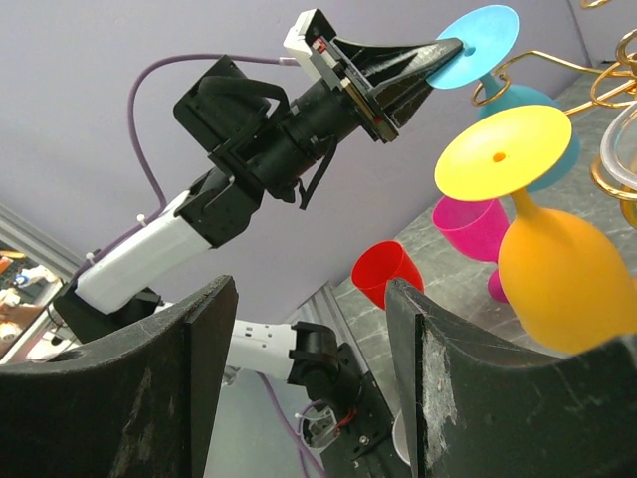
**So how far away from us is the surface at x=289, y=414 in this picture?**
~68.2 centimetres.

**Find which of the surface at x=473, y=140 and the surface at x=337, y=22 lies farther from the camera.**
The surface at x=337, y=22.

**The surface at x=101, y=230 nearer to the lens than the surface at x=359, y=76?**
No.

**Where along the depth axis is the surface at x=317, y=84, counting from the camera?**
~35.0 centimetres.

